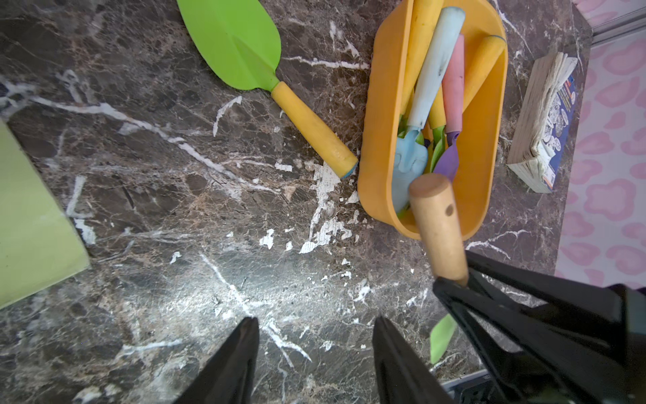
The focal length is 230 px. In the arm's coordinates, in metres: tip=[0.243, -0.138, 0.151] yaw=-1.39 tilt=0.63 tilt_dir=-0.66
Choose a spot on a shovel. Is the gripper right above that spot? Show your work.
Shovel: at (232, 28)
Going straight down, the gripper lands at: (246, 248)
Gap right in the picture ~ -0.010 m
Gap up in the picture ~ 0.181 m
Picture right, in the arm's axes = (cos(yaw), sin(yaw)) = (cos(-1.39), sin(-1.39)) = (0.180, -0.984)
Picture up, in the arm's axes = (-sin(yaw), cos(yaw)) = (0.984, 0.180)
Move = gap right * picture right + gap up * picture up = -0.010 * (0.180, -0.984) + 0.181 * (0.984, 0.180) = (0.176, 0.042) m
Target = tip + move = (0.243, -0.138) + (0.176, 0.042) = (0.419, -0.096) m
Length of the move = sqrt(0.176**2 + 0.042**2) = 0.181 m
Lined up (within 0.02 m)? 0.181 >= 0.02, so no
